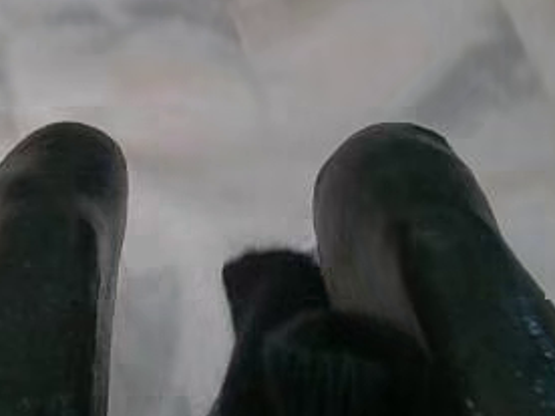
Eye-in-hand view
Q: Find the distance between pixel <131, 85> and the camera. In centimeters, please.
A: 82.7 cm.
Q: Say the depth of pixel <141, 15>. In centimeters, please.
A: 85.7 cm.
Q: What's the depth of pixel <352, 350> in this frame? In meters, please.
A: 0.080 m.
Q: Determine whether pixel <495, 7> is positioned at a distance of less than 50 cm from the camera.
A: No.
